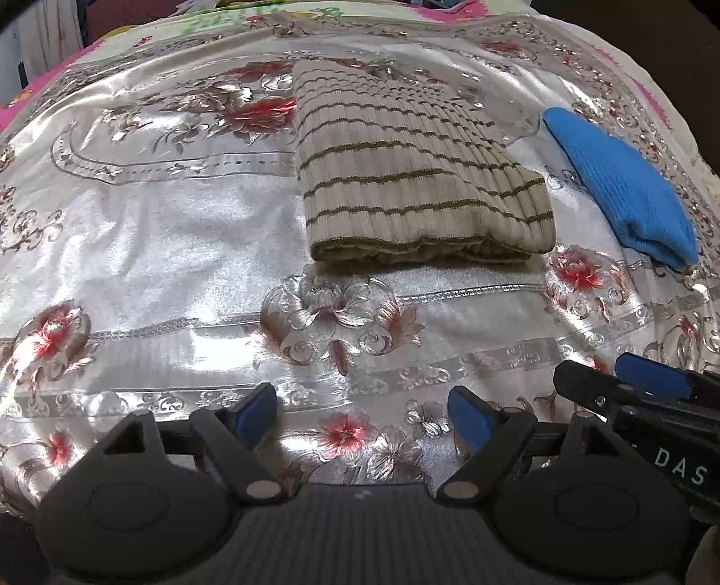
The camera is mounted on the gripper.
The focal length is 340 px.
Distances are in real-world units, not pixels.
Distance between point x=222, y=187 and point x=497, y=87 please 18.6 in
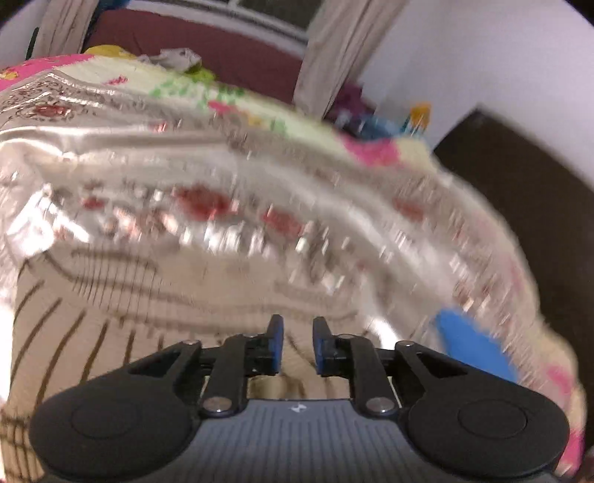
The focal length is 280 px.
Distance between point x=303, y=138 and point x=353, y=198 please 12.6 in
